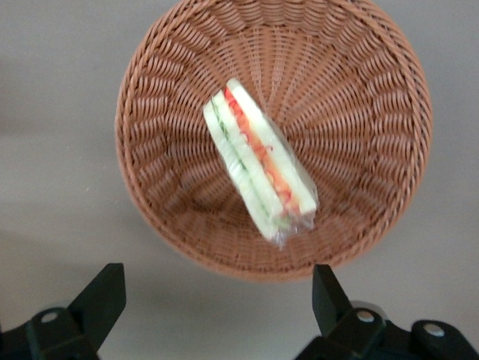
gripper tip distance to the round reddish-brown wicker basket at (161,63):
8.2 inches.
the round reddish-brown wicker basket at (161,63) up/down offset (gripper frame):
4.9 inches up.
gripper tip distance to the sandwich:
4.3 inches.
